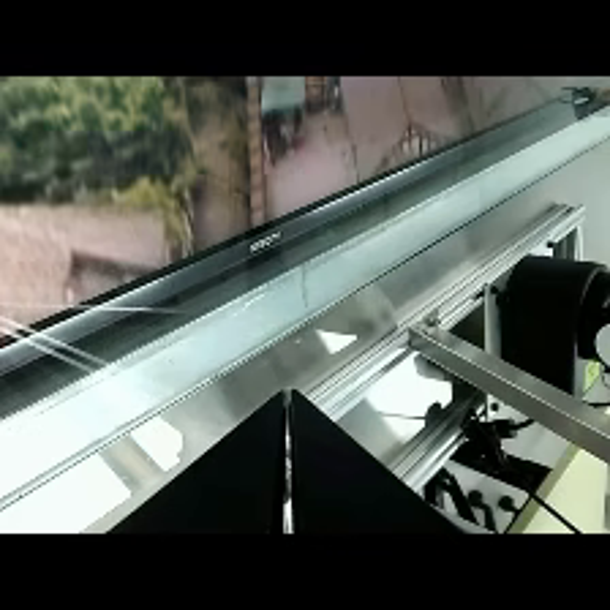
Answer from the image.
the point at (524, 194) rearward offset from the point at (93, 322) ... 0.340 m
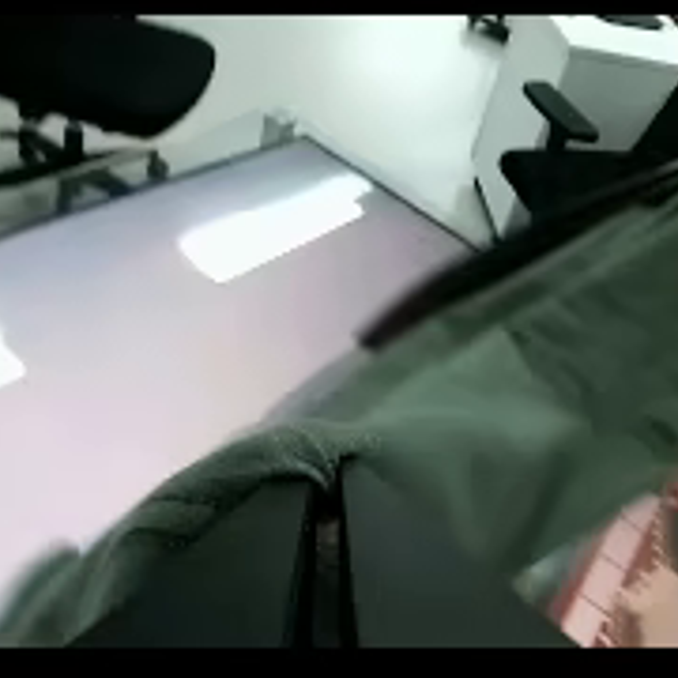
the point at (563, 50) rearward offset from the point at (224, 182) ... 1.040 m
